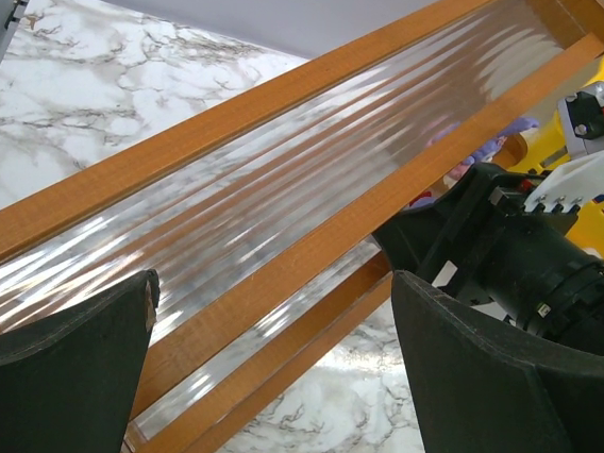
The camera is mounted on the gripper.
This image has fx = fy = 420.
I'm wondering how far the spot at pixel (12,374) is from the spot at pixel (372,152). (Unit: cm) Round it. Digits only.
22
What's the depth to the spot at pixel (365,119)? (Unit: cm) Round it. Digits only.
27
Am I right that the spot at pixel (591,171) is closer to the camera than the spot at pixel (485,282), or not? Yes or no?
Yes.
How far does the spot at pixel (12,374) lie from the point of view of this shot? (Unit: cm) Round it. Digits only.
7
which is deeper the spot at pixel (565,2) or the spot at pixel (372,152)
spot at pixel (565,2)
How far off is the spot at pixel (161,94) from whoever took this picture? (Unit: cm) Round it. Digits only.
54
Tell me the distance between the spot at pixel (485,282) and the spot at pixel (565,2). (Unit: cm) Round it. Digits only.
28
